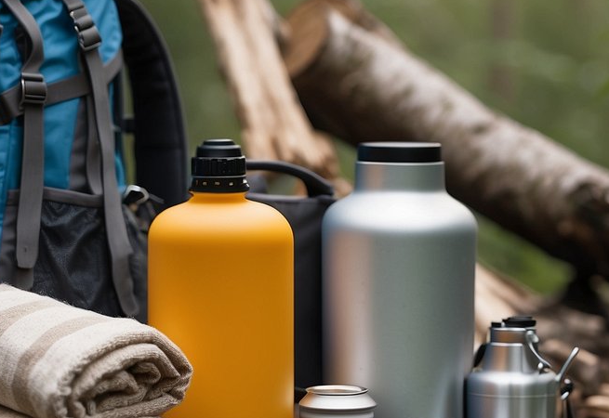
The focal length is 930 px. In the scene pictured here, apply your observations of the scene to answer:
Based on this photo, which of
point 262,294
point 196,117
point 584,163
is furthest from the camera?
point 196,117

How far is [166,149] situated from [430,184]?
140cm

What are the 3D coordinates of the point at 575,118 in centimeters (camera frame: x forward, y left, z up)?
(1576, -447, 150)

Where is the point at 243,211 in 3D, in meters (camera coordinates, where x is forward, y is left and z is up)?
(2.02, 0.13, 0.00)

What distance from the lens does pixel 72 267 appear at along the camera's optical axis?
2.60 metres

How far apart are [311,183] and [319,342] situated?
1.36 feet

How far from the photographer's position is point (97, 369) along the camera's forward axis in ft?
5.58

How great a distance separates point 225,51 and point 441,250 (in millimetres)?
2500

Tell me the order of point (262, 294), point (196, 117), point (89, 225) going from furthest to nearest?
point (196, 117), point (89, 225), point (262, 294)

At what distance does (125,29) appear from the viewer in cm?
321

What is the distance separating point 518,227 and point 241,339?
7.91 feet

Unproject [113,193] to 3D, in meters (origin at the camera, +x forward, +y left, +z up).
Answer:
(2.68, 0.55, 0.04)

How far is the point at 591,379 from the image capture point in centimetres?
348

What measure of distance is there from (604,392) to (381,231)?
1.73 meters

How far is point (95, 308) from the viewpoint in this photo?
2.62m

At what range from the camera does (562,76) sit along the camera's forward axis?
31.7ft

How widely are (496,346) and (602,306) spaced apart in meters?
2.27

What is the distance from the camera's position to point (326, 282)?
219 centimetres

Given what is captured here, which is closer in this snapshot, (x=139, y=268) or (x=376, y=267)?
(x=376, y=267)

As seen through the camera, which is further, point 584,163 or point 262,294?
point 584,163

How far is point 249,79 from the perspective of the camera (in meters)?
4.20

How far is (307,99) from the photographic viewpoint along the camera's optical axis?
4.50m

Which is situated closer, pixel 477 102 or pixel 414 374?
pixel 414 374
